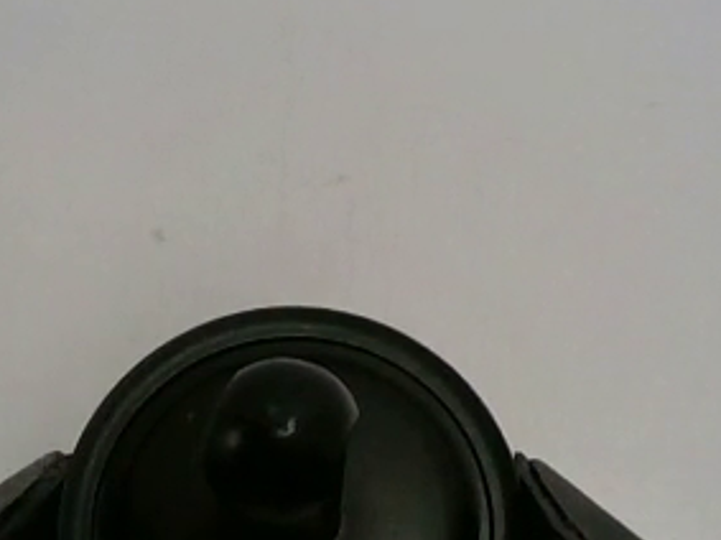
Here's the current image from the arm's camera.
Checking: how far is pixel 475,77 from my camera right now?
~36.0 centimeters.

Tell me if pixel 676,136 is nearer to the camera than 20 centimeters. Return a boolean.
False

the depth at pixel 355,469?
~13.0 centimeters.

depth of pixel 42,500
~12.3 centimeters.

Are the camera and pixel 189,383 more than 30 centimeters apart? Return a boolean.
False

